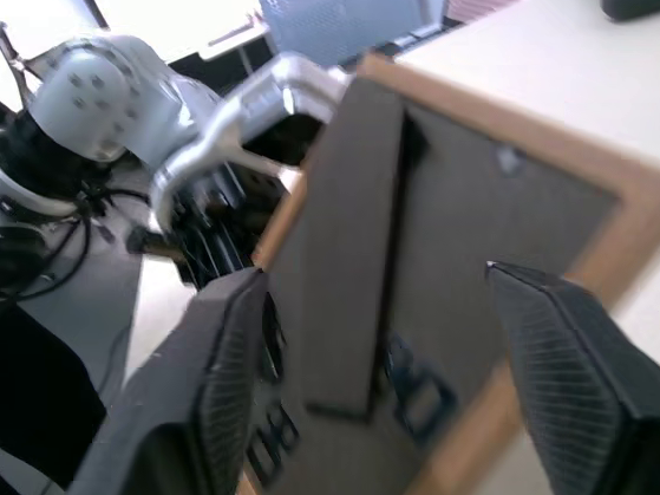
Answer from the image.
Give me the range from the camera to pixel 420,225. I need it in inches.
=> About 5.8 in.
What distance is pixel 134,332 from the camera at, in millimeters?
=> About 411 mm.
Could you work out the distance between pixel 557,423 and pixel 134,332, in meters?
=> About 0.401 m.
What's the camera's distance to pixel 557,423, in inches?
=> About 2.8 in.
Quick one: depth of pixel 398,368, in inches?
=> About 5.6 in.
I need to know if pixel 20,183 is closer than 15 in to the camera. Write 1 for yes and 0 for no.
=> 1
